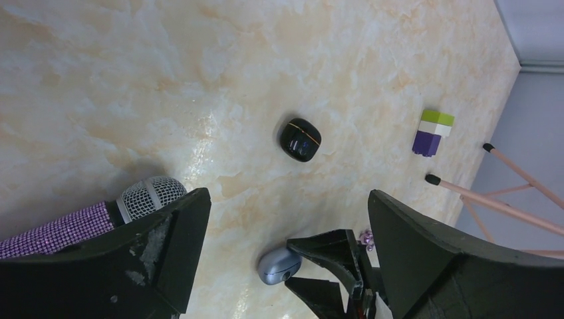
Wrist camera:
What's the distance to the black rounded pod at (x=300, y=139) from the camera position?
Approx. 32.4cm.
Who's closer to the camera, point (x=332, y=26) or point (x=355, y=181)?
Point (x=332, y=26).
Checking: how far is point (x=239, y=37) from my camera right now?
Approx. 26.9cm.
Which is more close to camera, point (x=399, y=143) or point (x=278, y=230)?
Point (x=278, y=230).
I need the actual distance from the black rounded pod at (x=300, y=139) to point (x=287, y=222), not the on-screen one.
Approx. 12.4cm.
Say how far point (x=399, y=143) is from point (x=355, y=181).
Approx. 12.1cm.
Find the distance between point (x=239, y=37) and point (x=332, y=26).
Approx. 12.5cm.
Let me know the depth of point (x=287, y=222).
Approx. 38.6cm.
